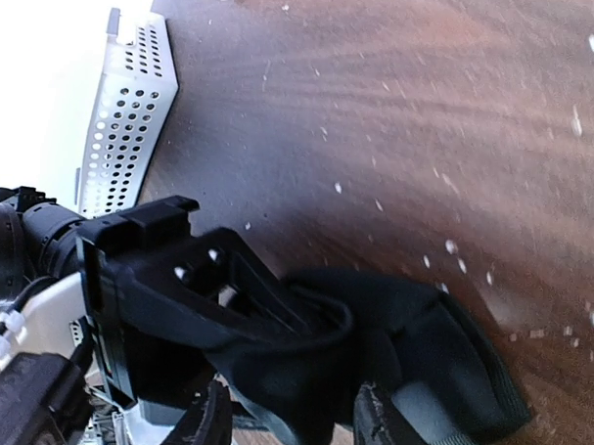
Input: Tell me the up/down offset of the white perforated basket seen at (x=138, y=86) relative to the end effector's line of sight in the wrist image.
Output: up 9.1 centimeters
Input: If I wanted my jaws lined up with the white perforated basket seen at (x=138, y=86), how far would I slide sideways?
Output: left 14.2 centimeters
Input: How far into the scene is the white perforated basket seen at (x=138, y=86), counting from the camera?
Output: 27.7 centimeters
